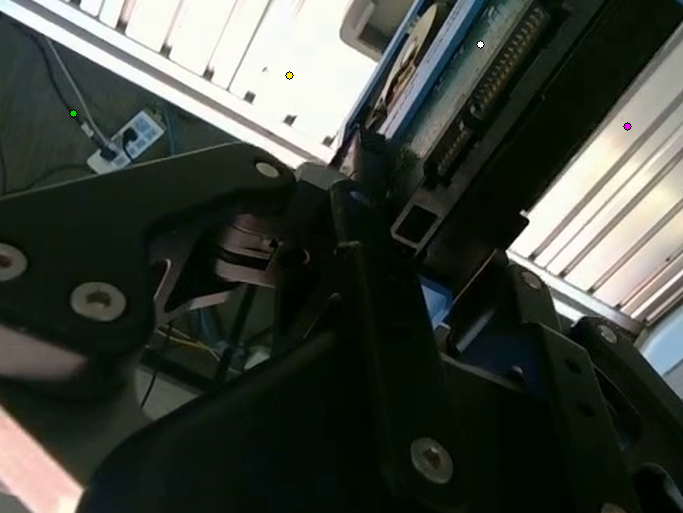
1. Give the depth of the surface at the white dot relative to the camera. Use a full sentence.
Looking through the camera, the surface at the white dot is about 11.9 centimeters away.
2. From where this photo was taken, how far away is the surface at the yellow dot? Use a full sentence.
In this image, the depth of the surface at the yellow dot is roughly 48.1 centimeters.
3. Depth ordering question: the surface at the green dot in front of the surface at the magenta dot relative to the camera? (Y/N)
N.
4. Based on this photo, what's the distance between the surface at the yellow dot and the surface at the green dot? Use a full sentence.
The estimated distance from the surface at the green dot to the surface at the yellow dot is 116.7 centimeters.
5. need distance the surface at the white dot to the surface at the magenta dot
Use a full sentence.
A string stretched from the surface at the white dot to the surface at the magenta dot would measure 42.5 centimeters.
